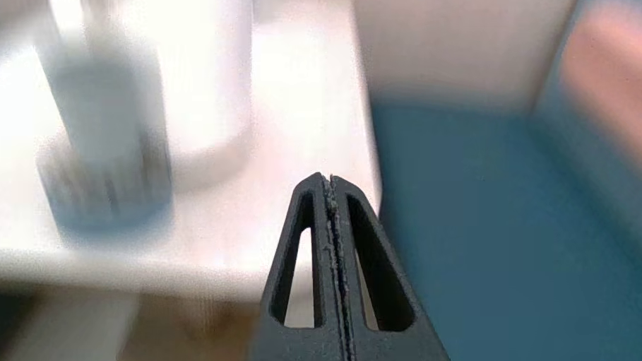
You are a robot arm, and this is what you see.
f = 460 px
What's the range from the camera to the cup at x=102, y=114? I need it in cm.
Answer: Around 39.5 centimeters.
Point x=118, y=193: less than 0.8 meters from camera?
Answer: Yes.
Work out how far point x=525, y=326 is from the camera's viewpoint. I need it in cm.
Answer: Around 77.7 centimeters.
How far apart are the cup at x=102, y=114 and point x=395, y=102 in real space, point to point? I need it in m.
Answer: Around 1.127 meters.
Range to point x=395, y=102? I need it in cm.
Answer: Around 142.9 centimeters.
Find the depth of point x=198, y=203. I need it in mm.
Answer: Around 474 millimeters.
